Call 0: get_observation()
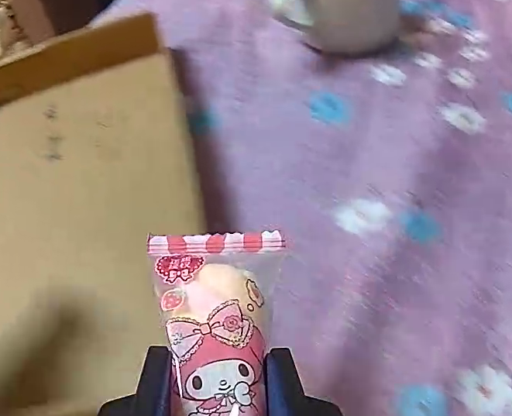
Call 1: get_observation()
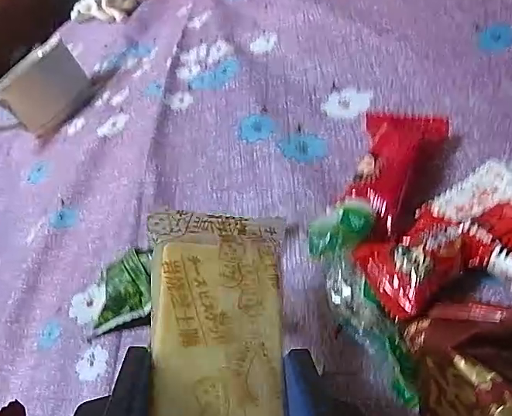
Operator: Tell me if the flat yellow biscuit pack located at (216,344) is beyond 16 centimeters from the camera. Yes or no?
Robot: No.
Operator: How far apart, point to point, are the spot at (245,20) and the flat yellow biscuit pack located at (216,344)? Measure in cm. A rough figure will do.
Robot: About 30 centimeters.
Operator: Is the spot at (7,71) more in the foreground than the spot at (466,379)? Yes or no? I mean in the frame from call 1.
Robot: No.
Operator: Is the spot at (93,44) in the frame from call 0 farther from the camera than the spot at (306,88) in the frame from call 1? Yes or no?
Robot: Yes.
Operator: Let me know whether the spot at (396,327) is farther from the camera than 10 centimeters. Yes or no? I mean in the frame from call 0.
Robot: Yes.
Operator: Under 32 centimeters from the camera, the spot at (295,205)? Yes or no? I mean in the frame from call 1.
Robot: Yes.
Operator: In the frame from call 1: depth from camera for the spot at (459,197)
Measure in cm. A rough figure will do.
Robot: About 15 centimeters.
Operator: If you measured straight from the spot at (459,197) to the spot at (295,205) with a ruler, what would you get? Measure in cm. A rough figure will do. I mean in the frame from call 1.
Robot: About 7 centimeters.
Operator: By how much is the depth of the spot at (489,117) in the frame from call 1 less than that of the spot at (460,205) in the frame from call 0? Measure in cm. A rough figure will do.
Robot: 5 centimeters.
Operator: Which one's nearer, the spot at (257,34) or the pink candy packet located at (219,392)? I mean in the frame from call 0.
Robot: The pink candy packet located at (219,392).
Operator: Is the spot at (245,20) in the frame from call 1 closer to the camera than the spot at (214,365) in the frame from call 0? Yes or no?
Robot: No.
